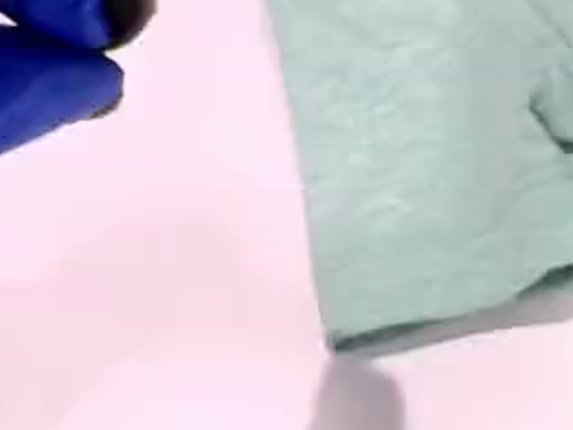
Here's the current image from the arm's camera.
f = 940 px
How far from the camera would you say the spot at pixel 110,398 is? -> 20.4 centimetres
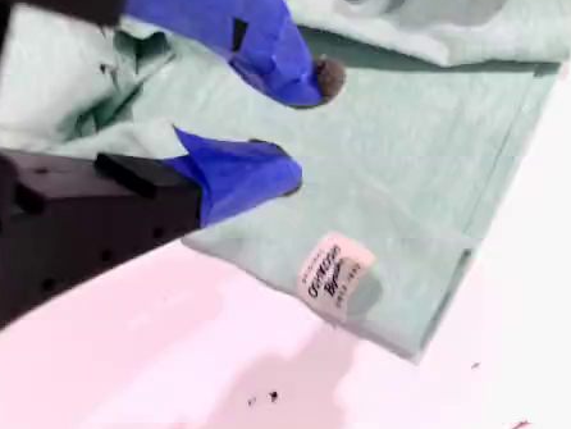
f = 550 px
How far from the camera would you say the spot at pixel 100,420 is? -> 19.8 centimetres
